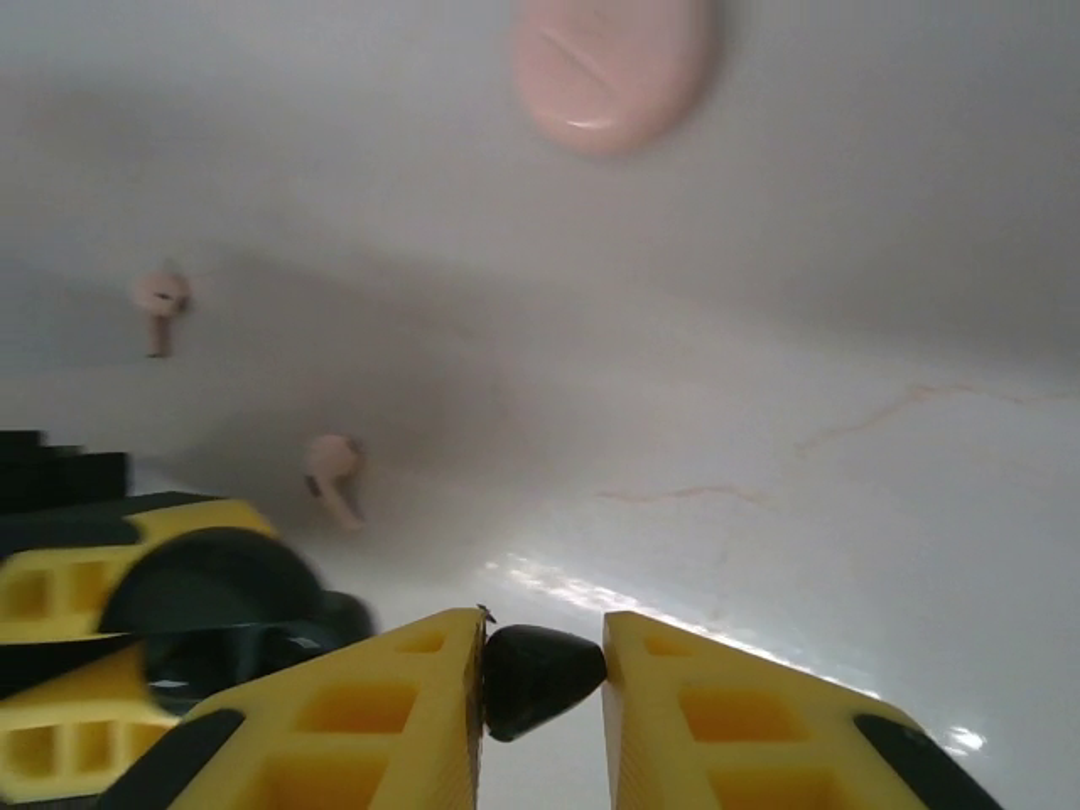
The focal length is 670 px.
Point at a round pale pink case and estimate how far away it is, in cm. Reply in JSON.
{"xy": [610, 71], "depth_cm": 15.1}
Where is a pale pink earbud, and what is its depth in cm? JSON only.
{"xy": [334, 456], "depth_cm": 21.4}
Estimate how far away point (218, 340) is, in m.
0.238
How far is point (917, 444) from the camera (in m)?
0.154
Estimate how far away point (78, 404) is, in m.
0.274
